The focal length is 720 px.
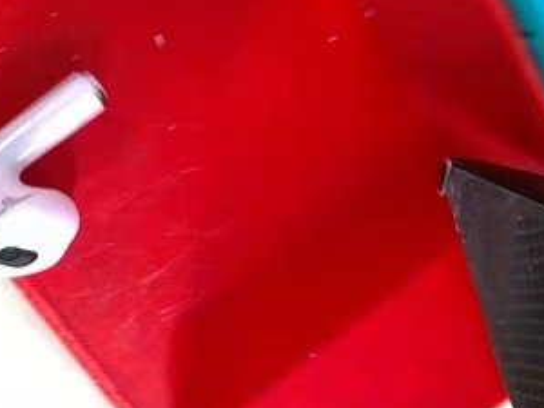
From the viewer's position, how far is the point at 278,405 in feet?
0.46

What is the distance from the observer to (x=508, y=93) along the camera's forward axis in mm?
112

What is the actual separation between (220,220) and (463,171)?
0.157ft

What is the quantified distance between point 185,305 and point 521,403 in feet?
0.21

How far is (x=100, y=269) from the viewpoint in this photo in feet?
0.42

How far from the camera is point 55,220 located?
0.341 ft

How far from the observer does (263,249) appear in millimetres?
136

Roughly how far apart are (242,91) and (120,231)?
0.03 m

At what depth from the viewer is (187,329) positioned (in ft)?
0.45

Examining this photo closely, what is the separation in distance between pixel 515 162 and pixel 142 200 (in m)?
0.06

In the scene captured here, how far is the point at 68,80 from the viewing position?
10.8 centimetres

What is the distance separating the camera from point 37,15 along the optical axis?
0.11 meters

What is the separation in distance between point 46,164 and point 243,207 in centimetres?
3.7

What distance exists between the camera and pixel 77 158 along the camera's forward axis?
0.12 metres

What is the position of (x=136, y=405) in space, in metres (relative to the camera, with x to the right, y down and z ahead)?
(-0.026, 0.039, 0.139)

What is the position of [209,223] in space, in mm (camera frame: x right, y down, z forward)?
(-12, 4, 132)

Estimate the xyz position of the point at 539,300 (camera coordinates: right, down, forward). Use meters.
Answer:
(0.029, 0.010, 0.085)

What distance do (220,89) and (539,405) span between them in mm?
69
